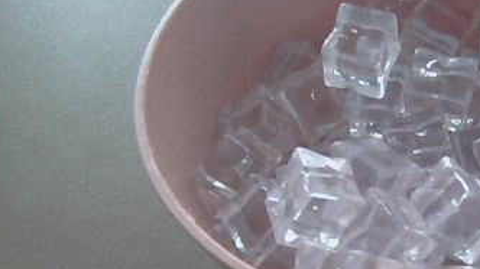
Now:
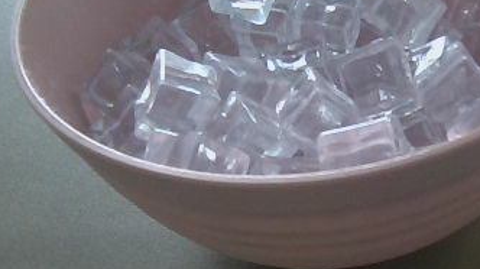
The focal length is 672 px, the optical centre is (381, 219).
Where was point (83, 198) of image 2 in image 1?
[176, 264]
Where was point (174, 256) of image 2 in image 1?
out of view
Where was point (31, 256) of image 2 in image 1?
out of view
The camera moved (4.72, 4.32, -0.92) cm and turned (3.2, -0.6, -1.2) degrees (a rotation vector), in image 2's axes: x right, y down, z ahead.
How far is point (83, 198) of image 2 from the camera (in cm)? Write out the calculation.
Match in image 1: (176, 264)
Lens distortion: small
Corrected for the turn = (176, 264) rotated by (-3.2, 0.6, 1.2) degrees = (181, 297)
Disparity in y = 297 − 198 = 99 px
Pixels from centre = 297 − 219 = 78 px
Depth = (focal length × move down − pixels from centre × move ahead) / disparity = (672 × 4.32 − 78 × (-0.92)) / 99 = (2903.04 − (-71.76)) / 99 = 2974.8 / 99 = 30.0 cm
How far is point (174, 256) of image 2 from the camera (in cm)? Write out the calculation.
Match in image 1: out of view, so can't triangulate
Estimated depth ≈ 27.8 cm
